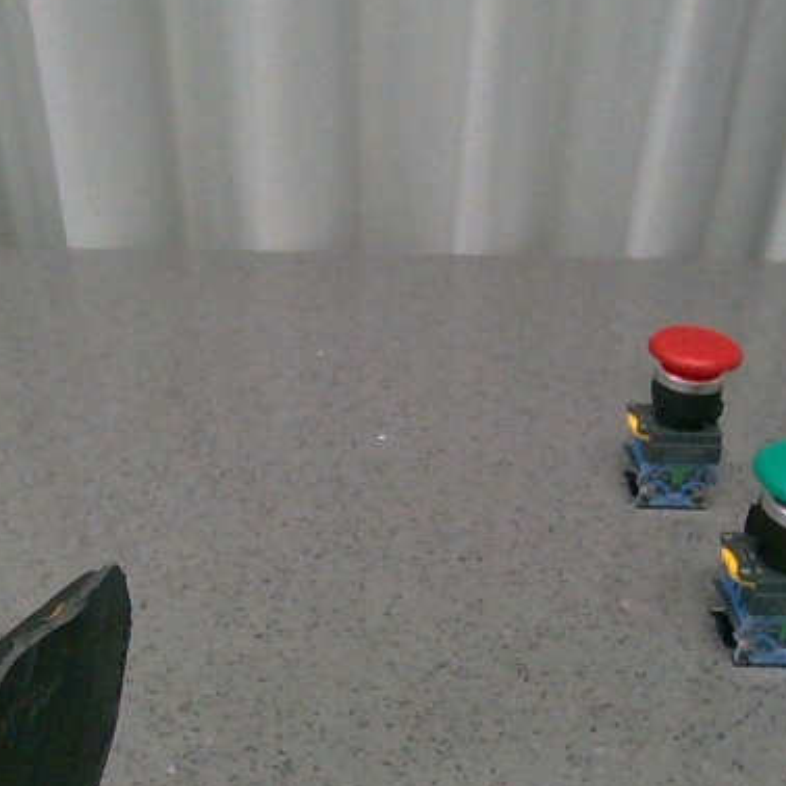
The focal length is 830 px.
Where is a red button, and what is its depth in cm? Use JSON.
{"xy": [689, 352], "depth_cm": 34.5}
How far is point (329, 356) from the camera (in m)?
0.514
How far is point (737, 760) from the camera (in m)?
0.260
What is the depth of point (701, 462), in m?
0.363
